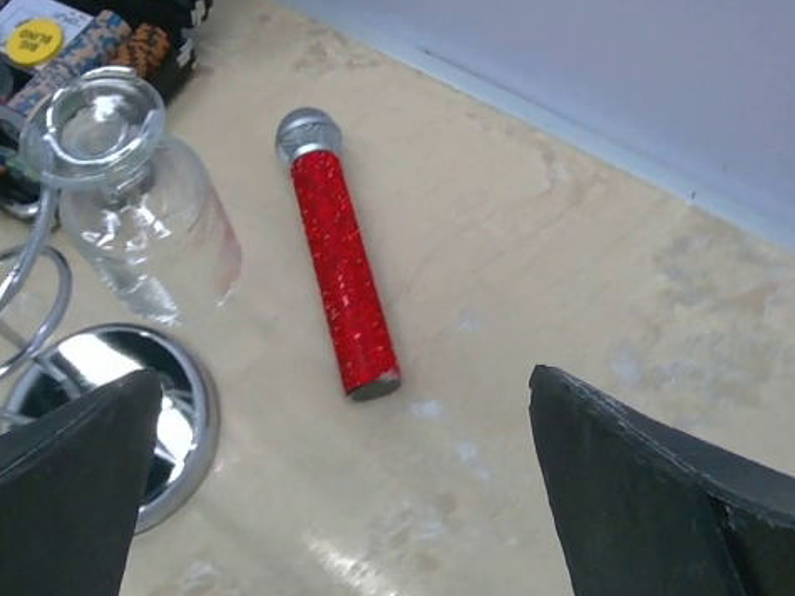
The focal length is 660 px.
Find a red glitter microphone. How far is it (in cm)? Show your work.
Location: (307, 138)
Opposite edges: (314, 259), (364, 247)
Size in pixels = sqrt((364 - 314)^2 + (259 - 247)^2) = 51 px
True size: about 3.6 cm
Depth = focal length * true size / size in pixels = 660 * 3.6 / 51 = 46.6 cm
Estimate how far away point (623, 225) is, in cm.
49.0
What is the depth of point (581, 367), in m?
0.443
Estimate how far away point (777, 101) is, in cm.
43.6
